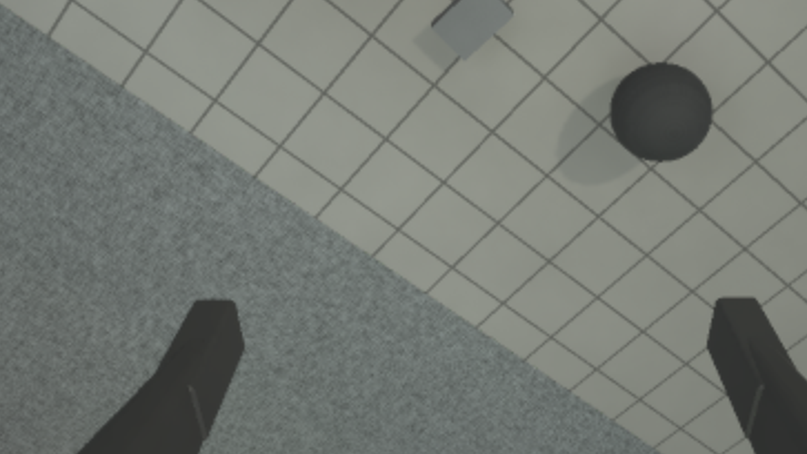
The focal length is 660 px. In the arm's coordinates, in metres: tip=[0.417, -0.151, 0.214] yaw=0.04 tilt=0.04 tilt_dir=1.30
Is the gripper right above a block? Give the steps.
Block: pixel (472, 18)
Spot straight below the gripper: (468, 16)
Gap right in the image ≈ 0.002 m
Gap up in the image ≈ -0.001 m
Image right, in the arm's axes = (cos(yaw), sin(yaw)) = (cos(0.04), sin(0.04)) = (0.999, 0.040)
Image up, in the arm's axes = (-sin(yaw), cos(yaw)) = (-0.040, 0.999)
Move = gap right × image right + gap up × image up = 0.002 × (0.999, 0.040) + (-0.001) × (-0.040, 0.999) = (0.002, -0.001) m
Target = tip + move = (0.417, -0.151) + (0.002, -0.001) = (0.419, -0.152) m
Length of the move = √(0.002² + (-0.001)²) = 0.002 m
Lined up (within 0.02 m)? 0.002 < 0.02, so yes
